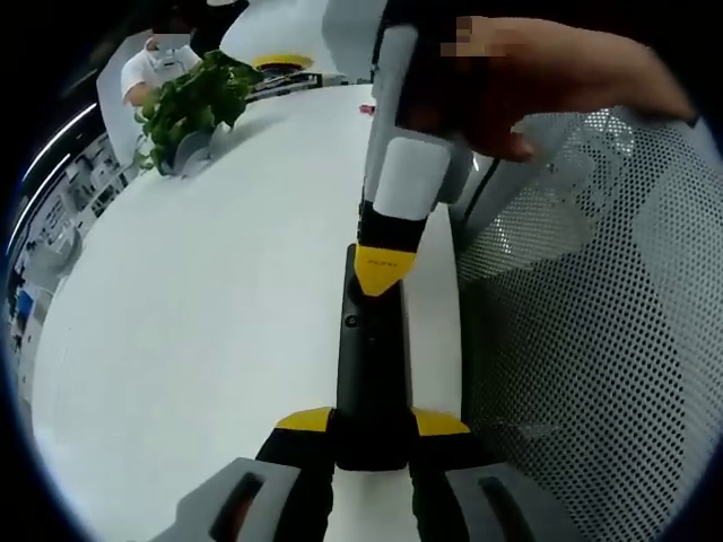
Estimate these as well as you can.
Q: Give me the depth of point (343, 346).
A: 0.125 meters.
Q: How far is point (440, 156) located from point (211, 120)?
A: They're about 0.598 meters apart.
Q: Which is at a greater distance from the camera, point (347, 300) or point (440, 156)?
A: It's point (347, 300).
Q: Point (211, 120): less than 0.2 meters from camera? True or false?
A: false
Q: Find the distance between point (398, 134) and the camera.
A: Its depth is about 0.061 meters.
